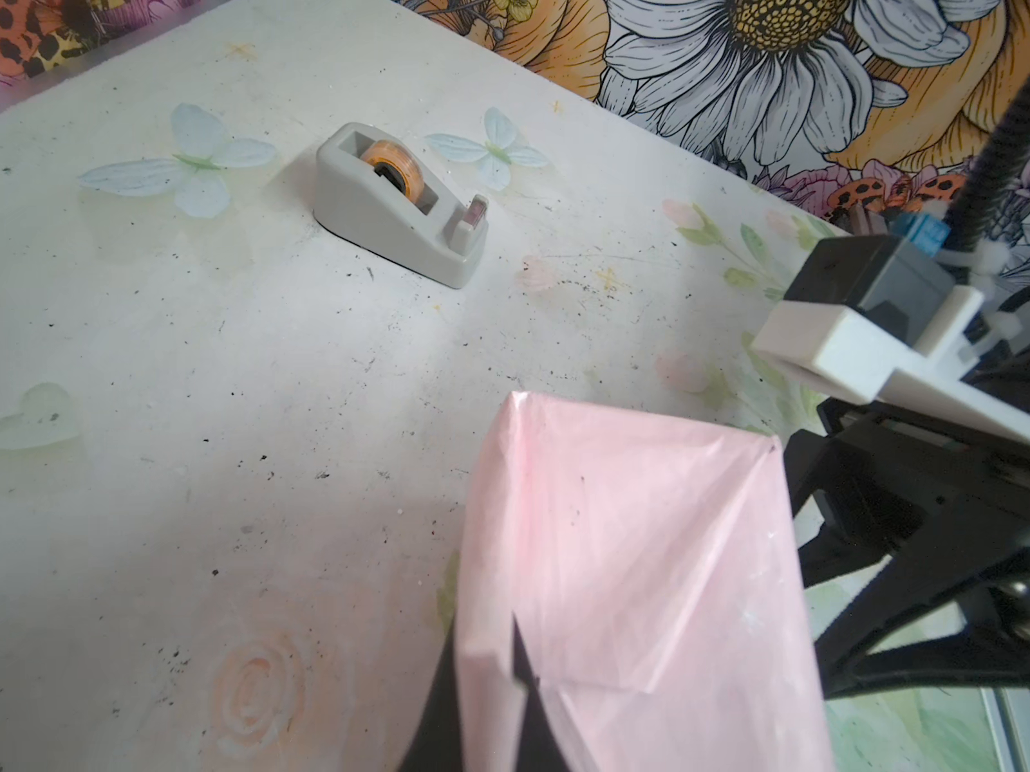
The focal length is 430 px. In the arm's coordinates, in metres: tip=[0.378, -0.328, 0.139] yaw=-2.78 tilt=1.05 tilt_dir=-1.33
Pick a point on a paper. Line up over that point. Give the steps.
Paper: at (631, 547)
Spot straight below the gripper: (420, 648)
Offset right in the image ≈ 0.035 m
Offset up in the image ≈ 0.014 m
Image right, in the arm's axes = (cos(yaw), sin(yaw)) = (cos(-2.78), sin(-2.78)) = (-0.935, -0.354)
Image up, in the arm's axes = (-sin(yaw), cos(yaw)) = (0.354, -0.935)
Move = offset right · image right + offset up · image up = 0.035 · (-0.935, -0.354) + 0.014 · (0.354, -0.935) = (-0.028, -0.025) m
Goal = tip + move = (0.378, -0.328) + (-0.028, -0.025) = (0.350, -0.353) m
Length of the move = √((-0.028)² + (-0.025)²) = 0.038 m
Lined up already (within 0.02 m)? 0.038 ≥ 0.02, so no
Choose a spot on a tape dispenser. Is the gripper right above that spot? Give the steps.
Tape dispenser: at (390, 200)
Spot straight below the gripper: (420, 648)
Offset right in the image ≈ -0.040 m
Offset up in the image ≈ 0.227 m
Image right, in the arm's axes = (cos(yaw), sin(yaw)) = (cos(-2.78), sin(-2.78)) = (-0.935, -0.354)
Image up, in the arm's axes = (-sin(yaw), cos(yaw)) = (0.354, -0.935)
Move = offset right · image right + offset up · image up = -0.040 · (-0.935, -0.354) + 0.227 · (0.354, -0.935) = (0.118, -0.198) m
Goal = tip + move = (0.378, -0.328) + (0.118, -0.198) = (0.496, -0.526) m
Length of the move = √(0.118² + (-0.198)²) = 0.230 m
Lined up (within 0.02 m)? 0.230 ≥ 0.02, so no
